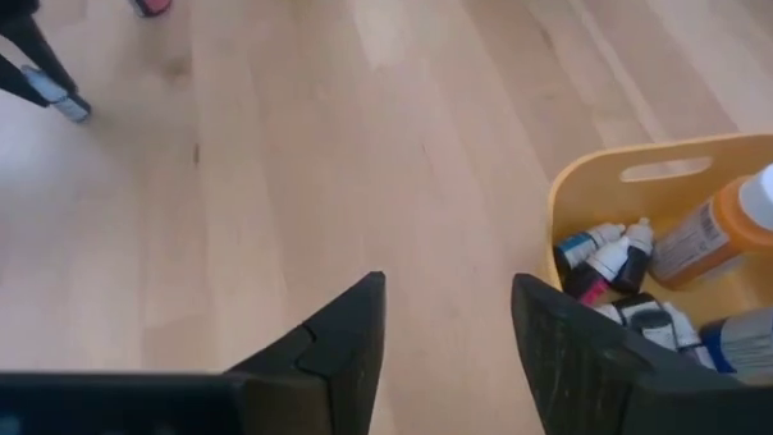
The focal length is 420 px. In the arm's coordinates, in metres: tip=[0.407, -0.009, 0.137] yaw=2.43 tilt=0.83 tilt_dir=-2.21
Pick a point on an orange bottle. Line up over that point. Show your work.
Orange bottle: pixel (755, 218)
Going straight down, the gripper lands at: (446, 373)
Gap right in the image ≈ 0.133 m
Gap up in the image ≈ 0.050 m
Image right, in the arm's axes = (cos(yaw), sin(yaw)) = (cos(2.43), sin(2.43)) = (-0.757, 0.653)
Image up, in the arm's axes = (-sin(yaw), cos(yaw)) = (-0.653, -0.757)
Move = gap right × image right + gap up × image up = 0.133 × (-0.757, 0.653) + 0.050 × (-0.653, -0.757) = (-0.133, 0.049) m
Goal = tip + move = (0.407, -0.009) + (-0.133, 0.049) = (0.274, 0.040) m
Distance to move = √((-0.133)² + 0.049²) = 0.142 m
Lined up before the move (within 0.02 m)? 0.142 ≥ 0.02, so no
